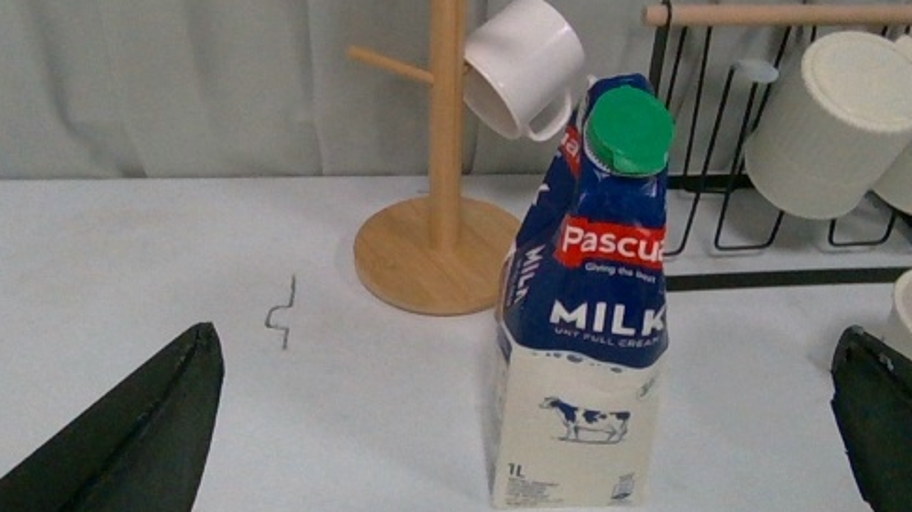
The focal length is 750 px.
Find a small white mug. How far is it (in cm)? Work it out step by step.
Pixel: (843, 115)
Edge pixels: (770, 199), (905, 38)
Apparent span = √((905 - 770)² + (199 - 38)²) = 210 px
Physical span ≈ 12.3 cm
Distance = focal length × physical span / apparent span = 750 × 12.3 / 210 = 43.9 cm
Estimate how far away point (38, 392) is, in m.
0.420
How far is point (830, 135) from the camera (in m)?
0.419
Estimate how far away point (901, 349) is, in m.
0.360
